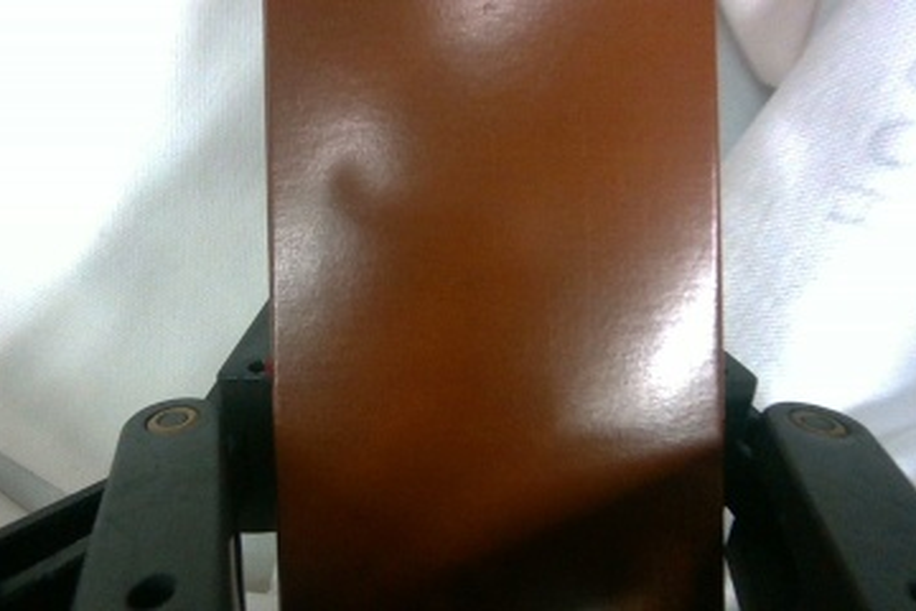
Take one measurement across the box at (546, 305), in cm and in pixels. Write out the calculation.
Real size: about 5.6 cm
Edge pixels: (273, 305), (716, 305)
Size in the image = 716 - 273 = 443 px
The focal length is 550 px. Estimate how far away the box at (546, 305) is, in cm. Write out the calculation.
Distance from the camera = focal length * real size / size in the image = 550 * 5.6 / 443 = 7.0 cm
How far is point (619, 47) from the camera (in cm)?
6.9
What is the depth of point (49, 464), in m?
0.14
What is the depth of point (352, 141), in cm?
7.0
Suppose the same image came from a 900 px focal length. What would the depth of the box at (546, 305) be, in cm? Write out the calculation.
Distance from the camera = focal length * real size / size in the image = 900 * 5.6 / 443 = 11.4 cm
